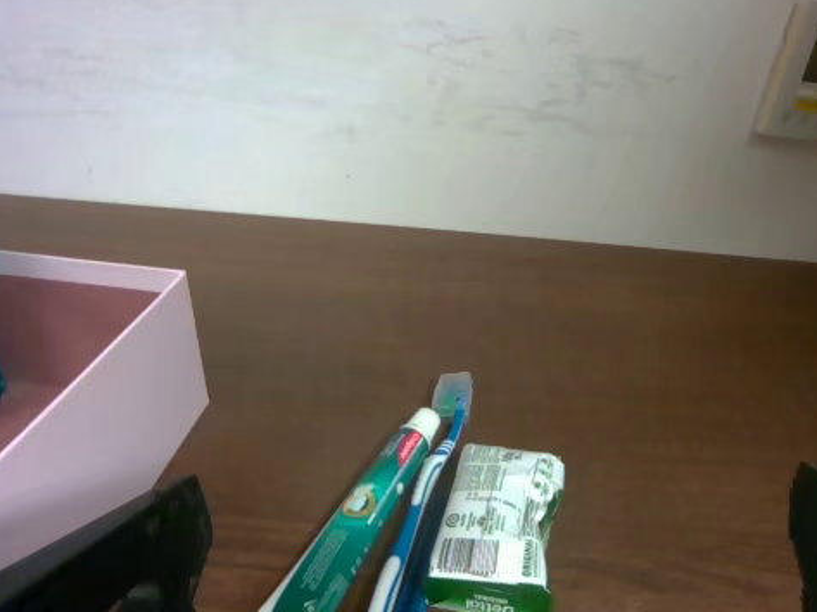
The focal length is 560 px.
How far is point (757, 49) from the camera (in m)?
0.544
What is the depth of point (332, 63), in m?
0.538
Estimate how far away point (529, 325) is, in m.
0.472
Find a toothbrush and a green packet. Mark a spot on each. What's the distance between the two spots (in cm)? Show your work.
Toothbrush: at (453, 393), depth ≈ 36.2 cm
Green packet: at (487, 566), depth ≈ 23.5 cm
Offset in the image plane ≈ 5.5 cm
Depth offset = 36.2 − 23.5 = 12.7 cm
Distance = √(offset in the image plane² + depth offset²) = √(5.5² + 12.7²) = 13.8 cm
